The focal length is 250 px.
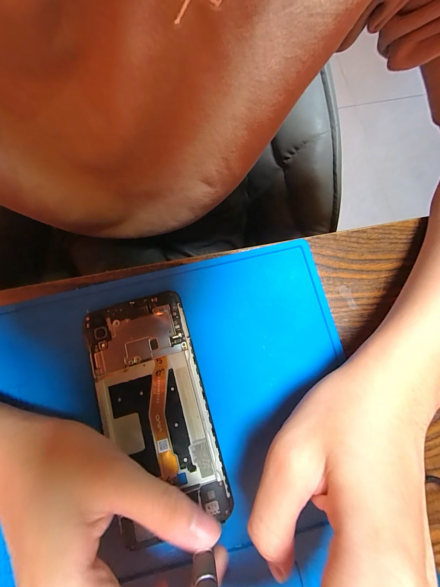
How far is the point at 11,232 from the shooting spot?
0.490 m

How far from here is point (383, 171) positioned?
44.94 inches

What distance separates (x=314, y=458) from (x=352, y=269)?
143mm

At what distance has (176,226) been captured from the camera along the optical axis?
1.194 ft

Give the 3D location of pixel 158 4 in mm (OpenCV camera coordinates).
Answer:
(-37, -174, 149)

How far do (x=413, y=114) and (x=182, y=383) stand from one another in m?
1.519

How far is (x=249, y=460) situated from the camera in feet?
0.539

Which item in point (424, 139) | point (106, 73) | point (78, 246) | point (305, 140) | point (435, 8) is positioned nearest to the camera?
point (435, 8)

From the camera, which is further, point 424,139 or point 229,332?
point 424,139

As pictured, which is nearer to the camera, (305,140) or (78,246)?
(305,140)

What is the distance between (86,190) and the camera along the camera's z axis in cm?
28.4

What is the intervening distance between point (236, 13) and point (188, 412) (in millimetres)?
266

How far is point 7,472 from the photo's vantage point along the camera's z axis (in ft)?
0.399

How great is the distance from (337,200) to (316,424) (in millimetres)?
388

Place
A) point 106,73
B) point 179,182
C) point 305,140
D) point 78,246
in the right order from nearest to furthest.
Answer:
point 106,73 < point 179,182 < point 305,140 < point 78,246

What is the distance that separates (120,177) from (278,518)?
32.4cm

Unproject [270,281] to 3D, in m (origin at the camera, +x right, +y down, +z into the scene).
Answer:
(0.039, -0.009, 0.193)

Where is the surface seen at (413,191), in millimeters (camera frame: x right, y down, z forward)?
(826, -435, 1056)

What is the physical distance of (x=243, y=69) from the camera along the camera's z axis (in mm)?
187

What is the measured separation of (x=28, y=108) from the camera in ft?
0.686

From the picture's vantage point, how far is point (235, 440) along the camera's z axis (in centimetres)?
16.7

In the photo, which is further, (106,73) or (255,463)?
(106,73)

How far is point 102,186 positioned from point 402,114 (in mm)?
1421
